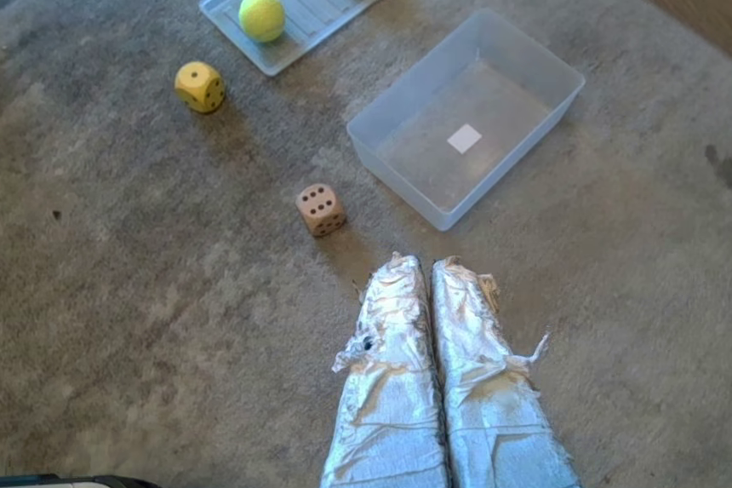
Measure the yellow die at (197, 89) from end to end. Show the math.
Physical size ~ 6.1 cm
Endpoints: (185, 102), (216, 71)
Size in pixels = sqrt((216 - 185)**2 + (102 - 71)**2) = 44 px
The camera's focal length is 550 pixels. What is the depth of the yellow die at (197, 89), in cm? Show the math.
Distance = focal length * physical size / size in pixels = 550 * 6.1 / 44 = 76.2 cm
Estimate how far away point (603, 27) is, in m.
0.801
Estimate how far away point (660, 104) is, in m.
0.760
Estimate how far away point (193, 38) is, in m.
0.826
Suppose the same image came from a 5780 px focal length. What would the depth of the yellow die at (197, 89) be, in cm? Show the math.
Distance = focal length * physical size / size in pixels = 5780 * 6.1 / 44 = 801.3 cm
